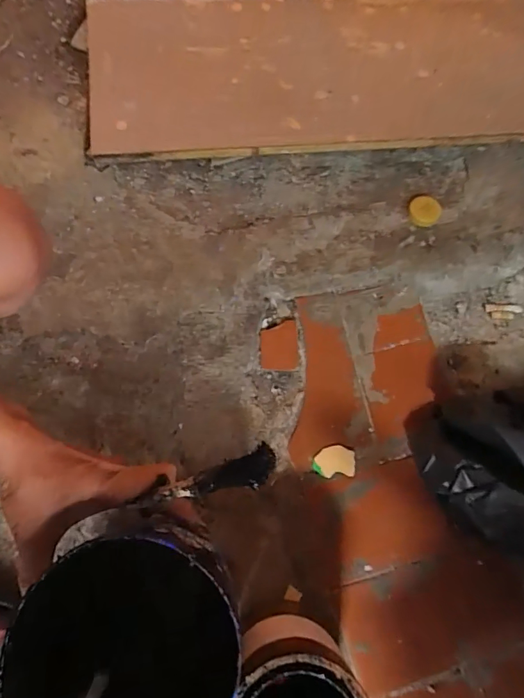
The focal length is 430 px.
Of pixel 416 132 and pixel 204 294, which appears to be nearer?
pixel 204 294

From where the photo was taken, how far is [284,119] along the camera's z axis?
565mm

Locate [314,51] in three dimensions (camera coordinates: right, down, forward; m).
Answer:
(0.070, -0.397, 0.574)

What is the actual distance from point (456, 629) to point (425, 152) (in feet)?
1.88

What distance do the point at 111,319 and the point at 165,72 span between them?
1.158 ft

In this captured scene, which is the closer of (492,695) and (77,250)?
(492,695)

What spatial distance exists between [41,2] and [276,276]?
0.50m

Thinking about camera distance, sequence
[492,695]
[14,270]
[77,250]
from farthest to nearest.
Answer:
1. [77,250]
2. [492,695]
3. [14,270]

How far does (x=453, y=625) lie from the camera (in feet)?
1.43

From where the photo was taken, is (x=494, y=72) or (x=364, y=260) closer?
(x=364, y=260)

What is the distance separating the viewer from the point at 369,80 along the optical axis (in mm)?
577

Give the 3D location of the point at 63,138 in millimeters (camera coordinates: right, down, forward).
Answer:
(-254, -269, 549)

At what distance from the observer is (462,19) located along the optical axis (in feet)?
2.03

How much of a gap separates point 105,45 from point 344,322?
0.50m

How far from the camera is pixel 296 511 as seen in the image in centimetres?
46.1

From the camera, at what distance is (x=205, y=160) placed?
56.9 centimetres

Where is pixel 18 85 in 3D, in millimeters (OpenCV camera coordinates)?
(-318, -344, 562)

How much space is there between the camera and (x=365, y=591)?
44.1 centimetres

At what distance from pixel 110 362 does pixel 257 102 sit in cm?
38.9

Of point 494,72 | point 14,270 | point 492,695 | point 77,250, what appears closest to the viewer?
point 14,270

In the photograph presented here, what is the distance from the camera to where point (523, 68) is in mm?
588

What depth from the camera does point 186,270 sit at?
1.729ft

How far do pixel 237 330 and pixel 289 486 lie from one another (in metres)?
0.19
